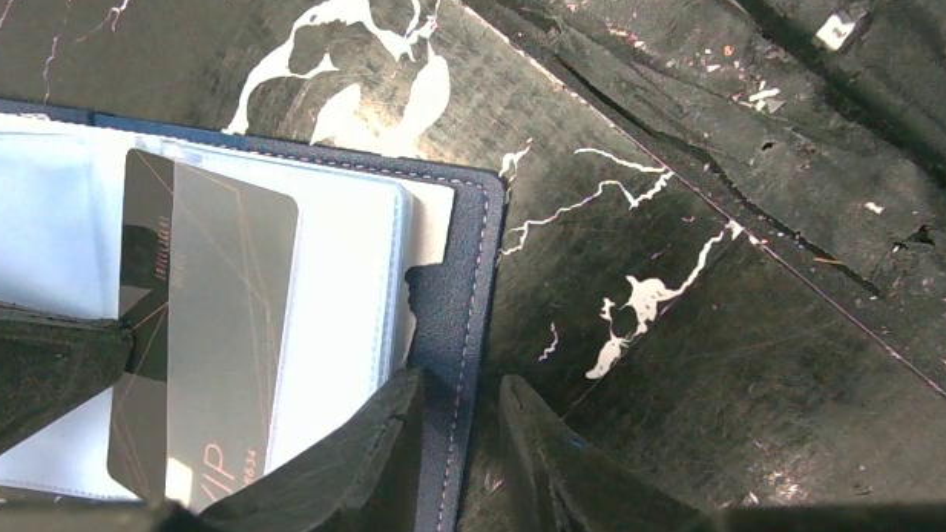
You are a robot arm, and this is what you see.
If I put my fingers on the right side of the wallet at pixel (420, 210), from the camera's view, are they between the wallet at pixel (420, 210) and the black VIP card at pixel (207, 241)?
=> No
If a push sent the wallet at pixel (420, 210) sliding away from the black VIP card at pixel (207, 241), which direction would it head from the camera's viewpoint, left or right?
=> Right
